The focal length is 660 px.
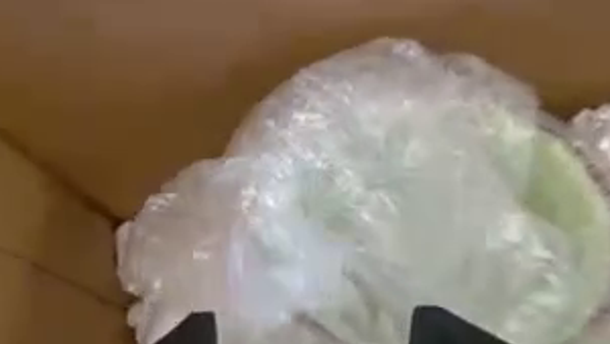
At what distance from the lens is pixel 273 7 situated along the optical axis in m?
0.178

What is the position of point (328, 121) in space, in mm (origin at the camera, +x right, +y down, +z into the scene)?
(6, -13, 179)

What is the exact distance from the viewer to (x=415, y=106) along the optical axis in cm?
18.1

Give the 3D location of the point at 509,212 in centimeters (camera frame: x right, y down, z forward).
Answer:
(5.5, 1.1, 18.3)

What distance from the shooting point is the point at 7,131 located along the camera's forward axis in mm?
201

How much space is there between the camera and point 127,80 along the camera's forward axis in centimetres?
19.2

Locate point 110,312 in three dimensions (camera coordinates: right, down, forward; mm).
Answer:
(-75, 54, 246)

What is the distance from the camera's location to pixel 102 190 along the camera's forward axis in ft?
0.794

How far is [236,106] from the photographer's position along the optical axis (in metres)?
0.210

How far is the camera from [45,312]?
20.6 centimetres

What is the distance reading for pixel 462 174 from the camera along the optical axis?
18.3 centimetres

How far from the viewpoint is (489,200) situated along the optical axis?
0.600ft
